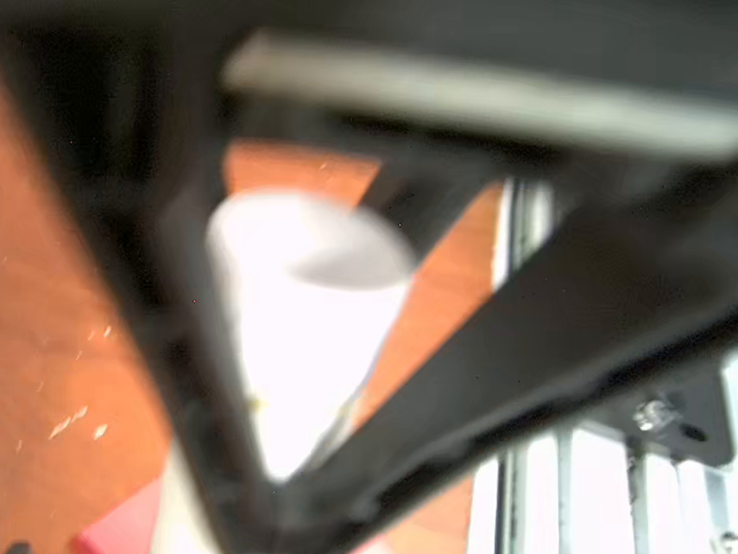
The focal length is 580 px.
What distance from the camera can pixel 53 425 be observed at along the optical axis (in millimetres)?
232

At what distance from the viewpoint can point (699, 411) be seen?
0.324 meters

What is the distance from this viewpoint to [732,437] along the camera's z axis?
12.76 inches

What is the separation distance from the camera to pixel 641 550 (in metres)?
0.291

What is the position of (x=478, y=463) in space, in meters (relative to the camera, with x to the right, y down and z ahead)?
(0.009, 0.017, 0.066)

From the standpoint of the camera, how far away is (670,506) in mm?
303

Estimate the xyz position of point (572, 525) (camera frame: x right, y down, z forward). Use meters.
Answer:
(0.076, 0.094, 0.288)

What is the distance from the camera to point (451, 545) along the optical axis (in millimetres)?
268

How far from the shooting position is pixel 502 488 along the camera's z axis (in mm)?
288

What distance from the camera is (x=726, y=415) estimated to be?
1.077 feet

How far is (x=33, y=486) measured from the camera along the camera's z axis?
0.719 feet
